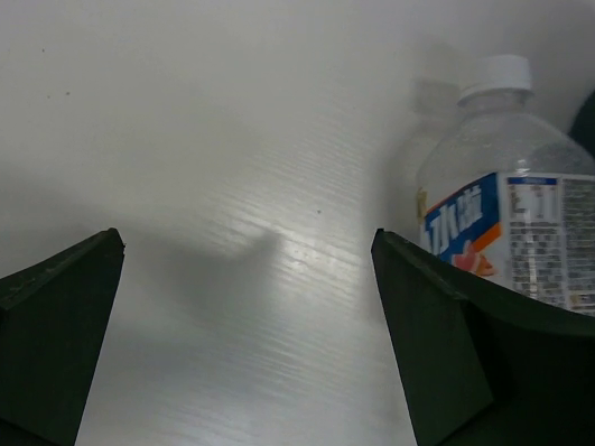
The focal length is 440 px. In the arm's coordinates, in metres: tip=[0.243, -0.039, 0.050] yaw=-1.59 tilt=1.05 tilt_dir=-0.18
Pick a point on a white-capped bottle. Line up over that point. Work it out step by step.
White-capped bottle: pixel (511, 208)
Where the gripper would land: (218, 244)
Error right in the picture ≈ 0.102 m
Error up in the picture ≈ 0.013 m
Picture right, in the arm's axes = (cos(yaw), sin(yaw)) = (cos(-1.59), sin(-1.59)) = (-0.019, -1.000)
Picture up, in the arm's axes = (-sin(yaw), cos(yaw)) = (1.000, -0.019)
Move = error right * picture right + error up * picture up = 0.102 * (-0.019, -1.000) + 0.013 * (1.000, -0.019) = (0.011, -0.102) m
Target = tip + move = (0.243, -0.039) + (0.011, -0.102) = (0.254, -0.141) m
Distance to move = sqrt(0.011^2 + (-0.102)^2) = 0.103 m
Lined up to begin with (within 0.02 m)? 0.103 >= 0.02, so no
